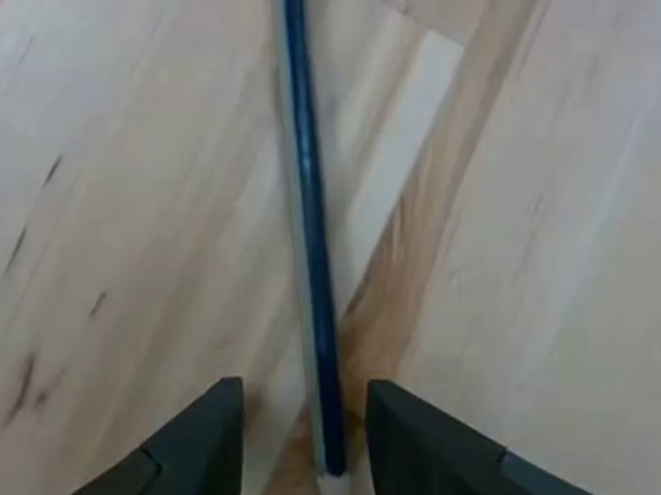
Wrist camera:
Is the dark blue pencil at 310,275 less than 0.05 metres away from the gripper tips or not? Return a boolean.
True
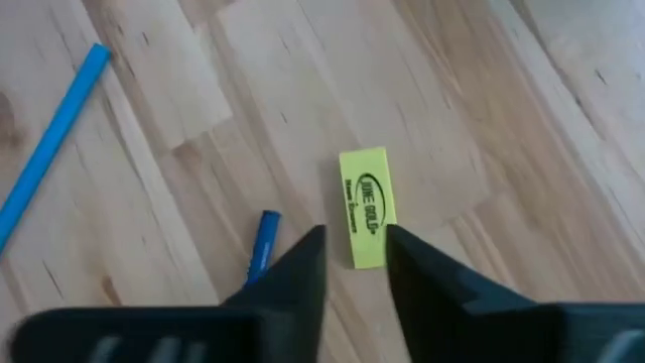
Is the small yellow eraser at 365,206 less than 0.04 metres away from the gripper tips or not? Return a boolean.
True
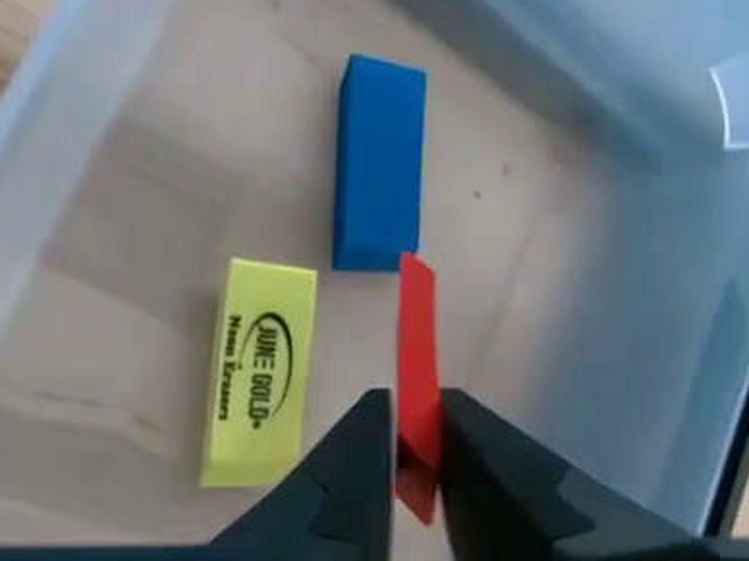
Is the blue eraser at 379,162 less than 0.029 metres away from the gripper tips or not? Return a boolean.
False
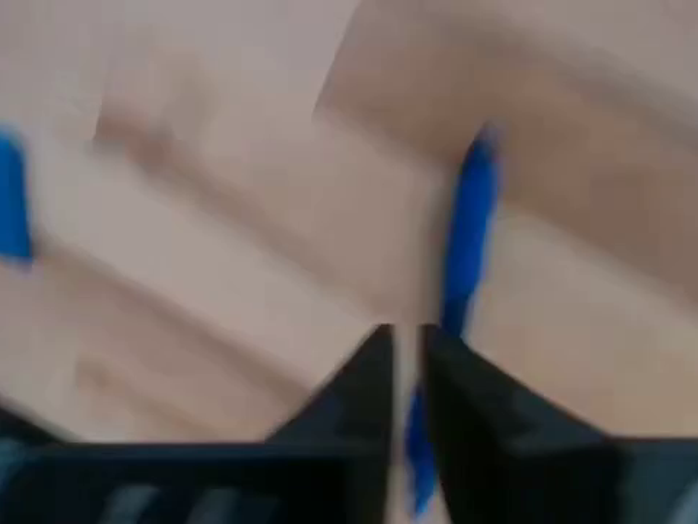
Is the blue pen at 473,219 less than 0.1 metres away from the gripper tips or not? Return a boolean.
True
